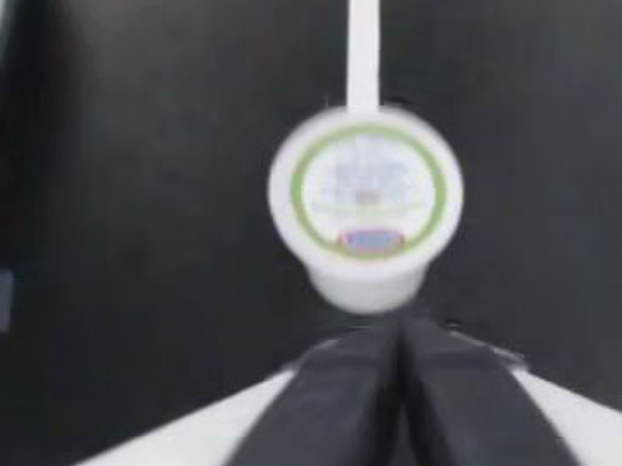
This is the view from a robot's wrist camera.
Range to the surface at (526,346) in centimeters? A rough figure will do. Answer: 30
Quick one: depth of the surface at (439,52) in centimeters? A rough figure will do. Answer: 35
Where along the depth axis is the surface at (270,321), counting from the camera in centimeters? A rough figure will do. Answer: 31
Quick one: depth of the surface at (128,271) in centimeters? A rough figure will do. Answer: 32
